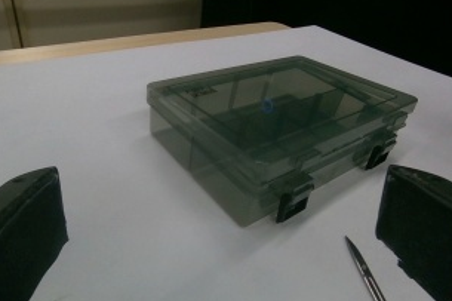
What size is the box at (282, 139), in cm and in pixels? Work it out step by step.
Actual size: about 19.8 cm
Edges: (177, 159), (404, 117)
Size in pixels = sqrt((404 - 177)^2 + (159 - 117)^2) = 231 px
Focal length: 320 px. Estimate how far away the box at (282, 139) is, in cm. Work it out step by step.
Distance from the camera = focal length * actual size / size in pixels = 320 * 19.8 / 231 = 27.4 cm
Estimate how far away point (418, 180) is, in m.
0.080
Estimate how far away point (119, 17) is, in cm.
157.4
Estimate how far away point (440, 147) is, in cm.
33.2
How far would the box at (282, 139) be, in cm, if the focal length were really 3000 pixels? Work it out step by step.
Distance from the camera = focal length * actual size / size in pixels = 3000 * 19.8 / 231 = 257.1 cm
